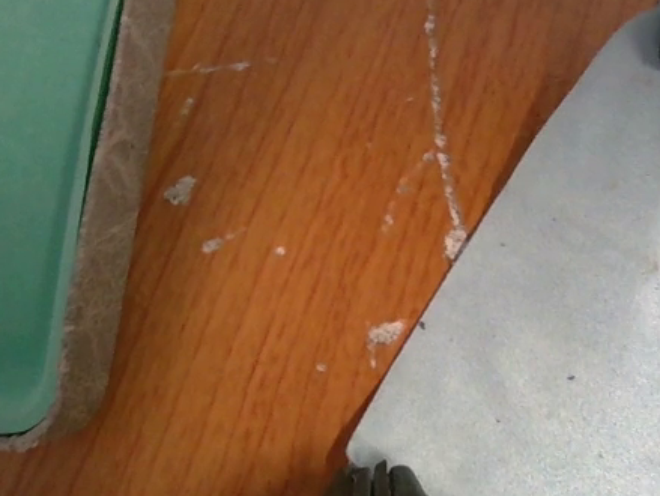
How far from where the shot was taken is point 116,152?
100 mm

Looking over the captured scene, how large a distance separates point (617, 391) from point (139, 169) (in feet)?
0.306

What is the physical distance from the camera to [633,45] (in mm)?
119

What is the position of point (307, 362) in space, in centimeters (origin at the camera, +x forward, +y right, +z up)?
(10.3, -0.4, -2.0)

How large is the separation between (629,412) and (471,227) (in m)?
0.043

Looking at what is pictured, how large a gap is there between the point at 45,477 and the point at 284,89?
82 mm

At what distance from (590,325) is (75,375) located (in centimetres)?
8.6

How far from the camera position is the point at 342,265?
0.108 meters

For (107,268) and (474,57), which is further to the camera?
(474,57)

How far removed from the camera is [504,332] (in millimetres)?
103

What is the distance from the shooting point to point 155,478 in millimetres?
98

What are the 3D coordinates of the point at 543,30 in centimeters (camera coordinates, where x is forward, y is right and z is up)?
(12.1, 4.4, 4.4)

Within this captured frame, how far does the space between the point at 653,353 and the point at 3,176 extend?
0.123m

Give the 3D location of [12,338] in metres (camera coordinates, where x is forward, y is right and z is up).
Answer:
(0.104, -0.055, -0.016)

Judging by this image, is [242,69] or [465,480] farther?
[242,69]

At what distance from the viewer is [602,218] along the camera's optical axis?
109 mm

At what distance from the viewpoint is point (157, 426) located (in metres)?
0.100

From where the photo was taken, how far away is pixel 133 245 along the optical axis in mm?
110

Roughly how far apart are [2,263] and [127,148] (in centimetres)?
3.2

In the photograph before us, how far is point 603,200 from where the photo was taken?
11.0 centimetres
